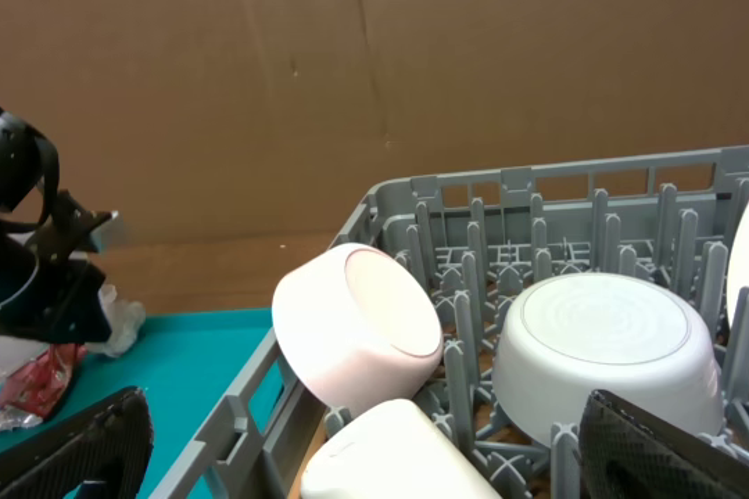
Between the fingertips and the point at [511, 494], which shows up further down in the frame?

the point at [511, 494]

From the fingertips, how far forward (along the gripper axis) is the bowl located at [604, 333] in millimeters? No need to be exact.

117

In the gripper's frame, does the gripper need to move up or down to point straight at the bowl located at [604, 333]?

down

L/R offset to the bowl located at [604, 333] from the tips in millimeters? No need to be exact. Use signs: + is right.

121

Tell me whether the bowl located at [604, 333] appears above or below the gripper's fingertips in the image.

above

